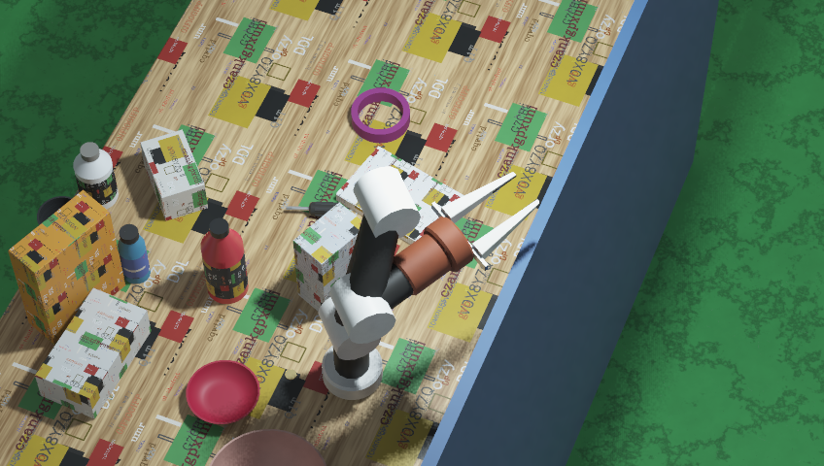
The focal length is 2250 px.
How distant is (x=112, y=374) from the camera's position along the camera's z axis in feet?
11.286

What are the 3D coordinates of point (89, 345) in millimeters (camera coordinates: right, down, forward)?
(-493, 172, 3442)

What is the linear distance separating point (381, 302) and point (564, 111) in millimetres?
747

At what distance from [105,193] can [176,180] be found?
0.392ft

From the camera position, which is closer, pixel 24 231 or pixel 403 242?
pixel 403 242

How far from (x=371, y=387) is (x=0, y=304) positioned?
1434mm

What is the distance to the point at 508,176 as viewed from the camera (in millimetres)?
3249

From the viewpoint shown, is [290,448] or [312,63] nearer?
[290,448]

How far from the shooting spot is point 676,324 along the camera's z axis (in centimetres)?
459.4

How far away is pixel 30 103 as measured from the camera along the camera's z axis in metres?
4.927

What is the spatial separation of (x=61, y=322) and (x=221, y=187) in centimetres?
36.7

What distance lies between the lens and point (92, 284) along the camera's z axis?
11.471 feet

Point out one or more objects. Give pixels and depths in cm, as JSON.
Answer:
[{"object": "screwdriver", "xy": [315, 208], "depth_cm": 362.8}, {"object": "bottle", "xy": [223, 263], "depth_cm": 345.9}]

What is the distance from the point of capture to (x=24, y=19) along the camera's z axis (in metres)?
5.059

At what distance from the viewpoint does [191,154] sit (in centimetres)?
363.7

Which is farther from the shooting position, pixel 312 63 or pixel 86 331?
pixel 312 63

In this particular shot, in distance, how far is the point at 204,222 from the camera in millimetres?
3643

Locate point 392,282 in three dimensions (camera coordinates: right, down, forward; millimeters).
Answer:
(-28, 69, 3162)
